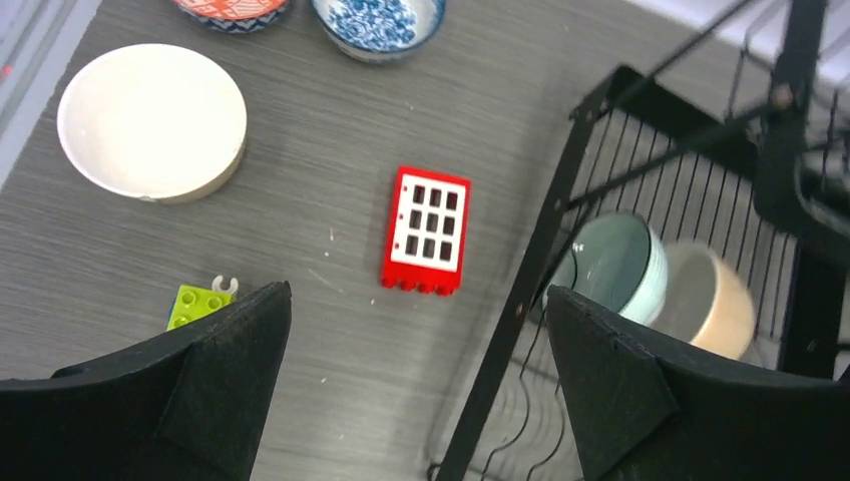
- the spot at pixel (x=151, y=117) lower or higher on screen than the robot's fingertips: Higher.
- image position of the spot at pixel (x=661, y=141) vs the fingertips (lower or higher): Higher.
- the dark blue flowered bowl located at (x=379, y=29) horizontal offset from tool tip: Left by 0.041 m.
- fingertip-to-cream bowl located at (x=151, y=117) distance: 0.308 m.
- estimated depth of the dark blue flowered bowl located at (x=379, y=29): 0.408 m.
